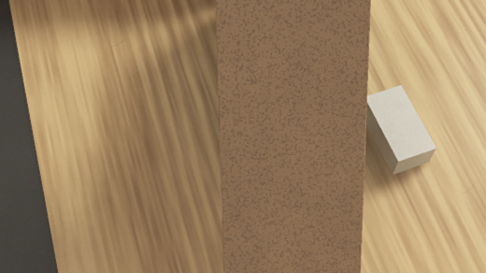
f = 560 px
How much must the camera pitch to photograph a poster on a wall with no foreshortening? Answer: 61°
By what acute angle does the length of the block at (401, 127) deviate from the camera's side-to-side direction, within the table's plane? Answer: 71°
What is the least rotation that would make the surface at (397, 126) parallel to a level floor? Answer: 0°
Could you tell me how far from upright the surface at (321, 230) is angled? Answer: 49°
